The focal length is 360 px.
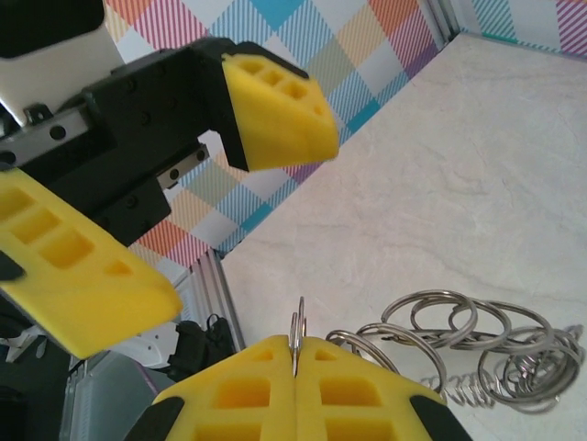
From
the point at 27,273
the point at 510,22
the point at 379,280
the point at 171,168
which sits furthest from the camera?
the point at 510,22

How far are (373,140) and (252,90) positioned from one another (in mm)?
607

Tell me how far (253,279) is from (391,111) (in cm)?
44.4

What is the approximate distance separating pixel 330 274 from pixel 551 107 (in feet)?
1.376

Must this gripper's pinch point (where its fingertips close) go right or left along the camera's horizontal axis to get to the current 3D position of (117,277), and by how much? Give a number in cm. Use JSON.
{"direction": "left", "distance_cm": 4.6}

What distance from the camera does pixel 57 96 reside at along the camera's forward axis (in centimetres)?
14.1

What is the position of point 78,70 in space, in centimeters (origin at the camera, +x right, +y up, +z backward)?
(-8.4, 6.0, -14.2)

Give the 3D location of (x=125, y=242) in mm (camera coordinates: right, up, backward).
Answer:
(-77, -10, -169)

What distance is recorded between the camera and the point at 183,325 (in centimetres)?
58.0

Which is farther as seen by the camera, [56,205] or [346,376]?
[56,205]

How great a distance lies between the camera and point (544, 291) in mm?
415

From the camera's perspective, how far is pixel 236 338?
26.71 inches

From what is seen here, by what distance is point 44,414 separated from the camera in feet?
7.969

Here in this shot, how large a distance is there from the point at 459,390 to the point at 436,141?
0.400 m

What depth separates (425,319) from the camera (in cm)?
48.4

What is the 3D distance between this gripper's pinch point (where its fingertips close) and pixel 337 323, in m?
0.493

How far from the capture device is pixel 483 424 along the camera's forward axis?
388 mm

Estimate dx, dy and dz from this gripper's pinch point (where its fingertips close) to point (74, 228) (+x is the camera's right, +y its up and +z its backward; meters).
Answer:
(-0.060, 0.033, -0.005)

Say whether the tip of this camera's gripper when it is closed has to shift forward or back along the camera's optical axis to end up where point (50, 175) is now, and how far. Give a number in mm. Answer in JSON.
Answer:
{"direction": "forward", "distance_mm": 48}

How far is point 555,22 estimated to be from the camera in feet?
1.795

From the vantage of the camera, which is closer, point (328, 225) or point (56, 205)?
point (56, 205)

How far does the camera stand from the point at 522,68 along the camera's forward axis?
593mm

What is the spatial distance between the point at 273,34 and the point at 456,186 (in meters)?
0.425

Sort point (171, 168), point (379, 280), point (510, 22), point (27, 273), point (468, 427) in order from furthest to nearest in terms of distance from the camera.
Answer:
point (510, 22), point (379, 280), point (468, 427), point (171, 168), point (27, 273)

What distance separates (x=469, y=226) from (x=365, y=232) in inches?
6.55

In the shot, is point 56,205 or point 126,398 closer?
point 56,205

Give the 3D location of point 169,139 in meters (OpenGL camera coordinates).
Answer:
(-0.058, 0.040, -0.174)
